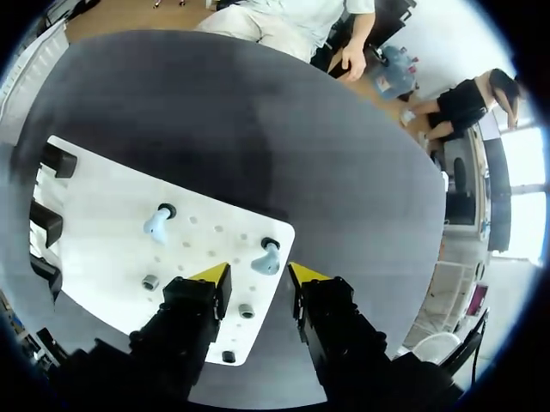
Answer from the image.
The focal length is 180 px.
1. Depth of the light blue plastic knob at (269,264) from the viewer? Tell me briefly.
About 0.107 m.
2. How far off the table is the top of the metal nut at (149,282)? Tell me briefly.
Its top is 0.018 m up.
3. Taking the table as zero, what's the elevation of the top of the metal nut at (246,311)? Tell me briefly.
It reaches 0.018 m.
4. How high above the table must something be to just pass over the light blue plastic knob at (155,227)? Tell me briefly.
It reaches 0.042 m.
